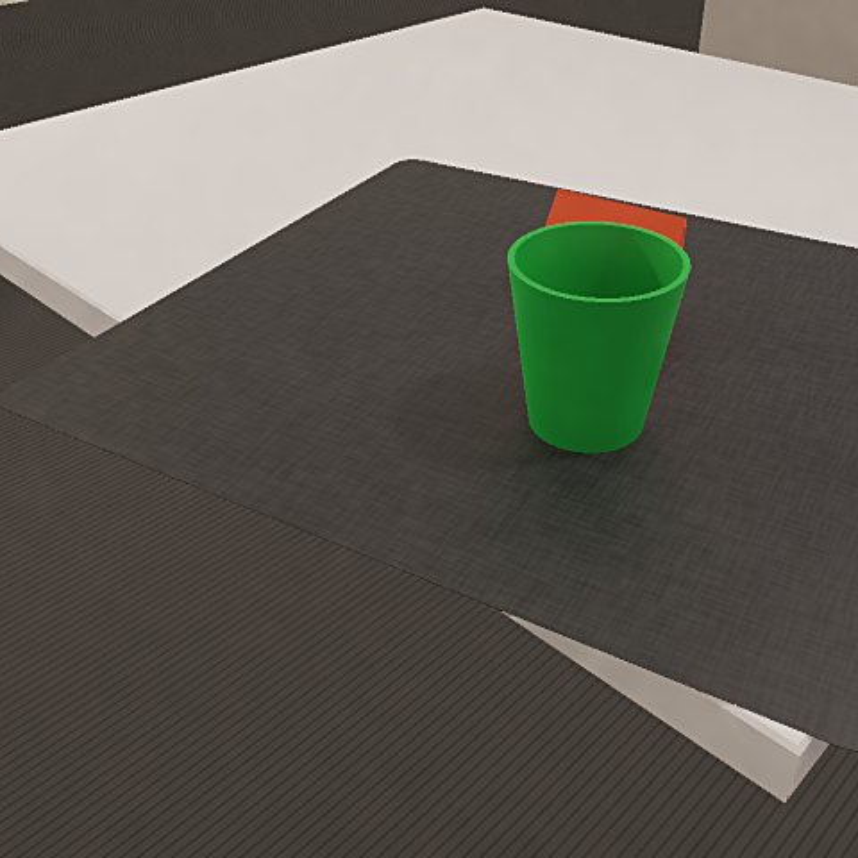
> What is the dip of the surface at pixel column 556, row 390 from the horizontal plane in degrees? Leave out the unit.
82
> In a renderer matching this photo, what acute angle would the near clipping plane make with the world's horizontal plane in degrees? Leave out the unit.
54
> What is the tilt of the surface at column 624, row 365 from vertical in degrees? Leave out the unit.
8
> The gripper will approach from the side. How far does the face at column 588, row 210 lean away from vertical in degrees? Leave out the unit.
37
